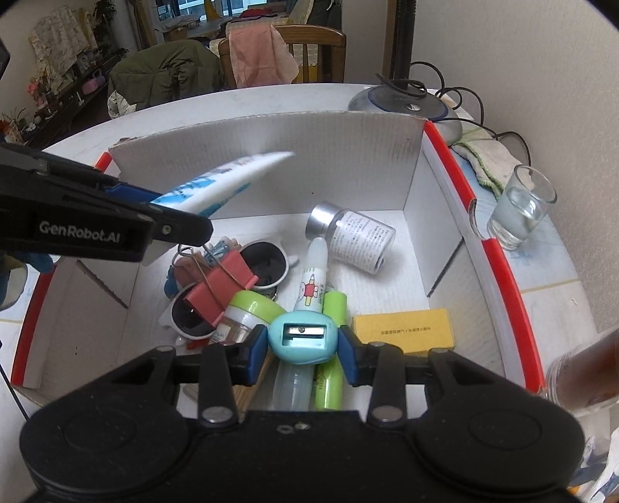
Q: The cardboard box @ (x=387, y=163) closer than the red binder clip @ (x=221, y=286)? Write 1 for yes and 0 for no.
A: 0
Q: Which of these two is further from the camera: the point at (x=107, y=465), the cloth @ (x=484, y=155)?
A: The cloth @ (x=484, y=155) is deeper.
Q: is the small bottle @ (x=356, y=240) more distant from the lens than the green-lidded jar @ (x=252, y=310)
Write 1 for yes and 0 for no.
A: 1
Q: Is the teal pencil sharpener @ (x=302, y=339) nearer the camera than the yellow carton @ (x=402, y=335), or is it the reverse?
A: The teal pencil sharpener is closest.
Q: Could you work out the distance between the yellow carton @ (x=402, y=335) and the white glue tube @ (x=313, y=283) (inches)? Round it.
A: 3 in or so.
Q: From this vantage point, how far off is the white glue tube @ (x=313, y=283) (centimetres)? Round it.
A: Maybe 20 cm.
